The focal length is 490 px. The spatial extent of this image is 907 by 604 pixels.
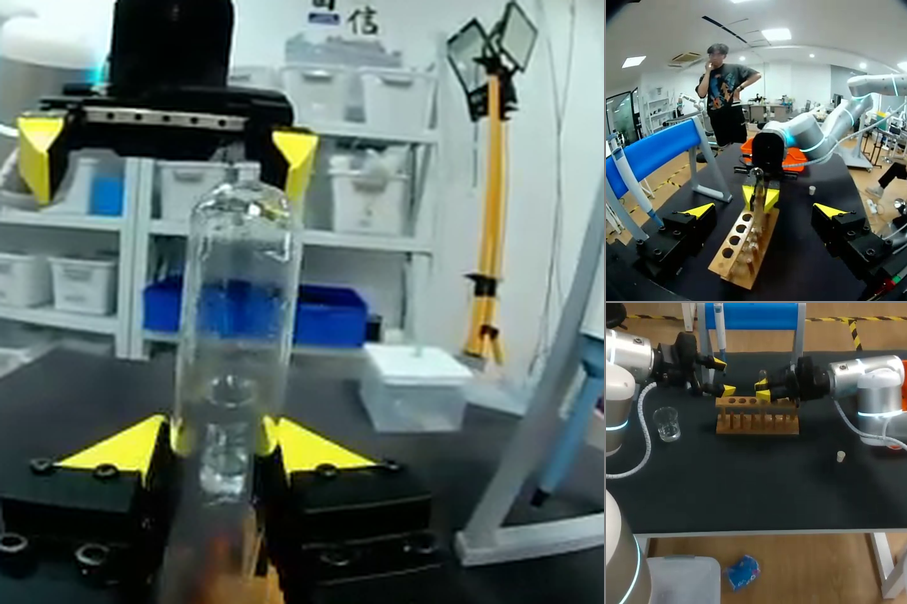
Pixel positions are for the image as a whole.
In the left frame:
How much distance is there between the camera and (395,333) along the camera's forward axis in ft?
6.485

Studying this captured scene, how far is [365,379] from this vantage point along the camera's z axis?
1.913 feet

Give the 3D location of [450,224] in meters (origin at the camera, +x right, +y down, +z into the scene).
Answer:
(0.742, -0.362, 2.309)

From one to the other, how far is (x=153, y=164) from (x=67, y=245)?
806mm

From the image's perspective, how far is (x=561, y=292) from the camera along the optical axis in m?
2.336

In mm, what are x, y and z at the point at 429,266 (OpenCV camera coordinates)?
(502, -130, 1857)

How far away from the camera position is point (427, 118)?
70.19 inches

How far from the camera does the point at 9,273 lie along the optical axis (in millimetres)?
1794

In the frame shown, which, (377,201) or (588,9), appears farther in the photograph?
(588,9)

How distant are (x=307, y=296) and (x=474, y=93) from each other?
1.190 meters

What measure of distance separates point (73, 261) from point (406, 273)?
1.518 metres

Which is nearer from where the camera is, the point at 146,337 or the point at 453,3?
the point at 146,337

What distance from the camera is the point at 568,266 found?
2326mm

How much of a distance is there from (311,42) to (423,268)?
4.048ft

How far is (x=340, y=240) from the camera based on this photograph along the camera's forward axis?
180.7 cm

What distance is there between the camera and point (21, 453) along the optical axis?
352 millimetres

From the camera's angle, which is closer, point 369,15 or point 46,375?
point 46,375
